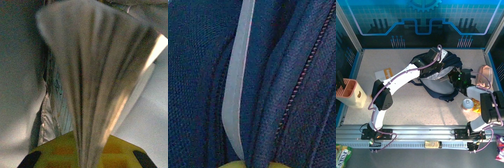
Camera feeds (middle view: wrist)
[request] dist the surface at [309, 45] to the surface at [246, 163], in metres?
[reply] About 0.04 metres, straight-line.
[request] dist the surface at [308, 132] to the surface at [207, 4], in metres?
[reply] About 0.09 metres, straight-line.
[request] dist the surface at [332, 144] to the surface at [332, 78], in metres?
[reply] About 0.02 metres, straight-line.
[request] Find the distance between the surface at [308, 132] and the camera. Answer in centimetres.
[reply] Close to 9 centimetres.
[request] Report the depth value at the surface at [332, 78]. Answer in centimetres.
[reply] Roughly 10 centimetres from the viewpoint.
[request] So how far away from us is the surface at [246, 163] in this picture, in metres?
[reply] I'd say 0.08 metres.
